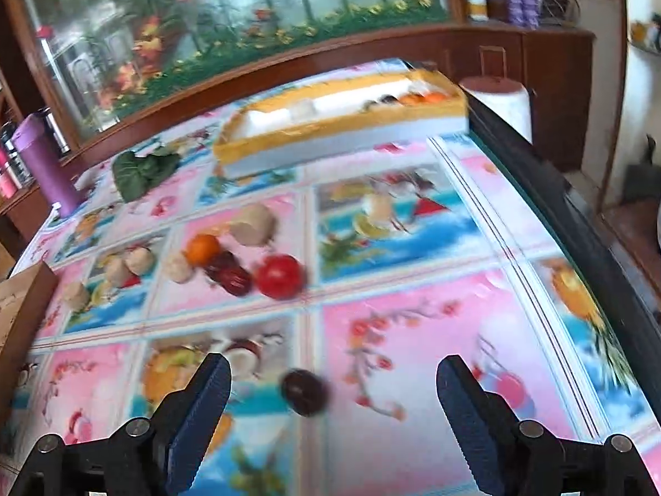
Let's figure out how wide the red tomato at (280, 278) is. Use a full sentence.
To fit around the red tomato at (280, 278), the fingers should spread 3.5 cm.
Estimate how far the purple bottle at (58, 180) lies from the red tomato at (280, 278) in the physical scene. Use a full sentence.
The real-world distance between the red tomato at (280, 278) and the purple bottle at (58, 180) is approximately 59.1 cm.
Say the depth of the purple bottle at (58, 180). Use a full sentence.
Looking through the camera, the purple bottle at (58, 180) is about 48.9 cm away.
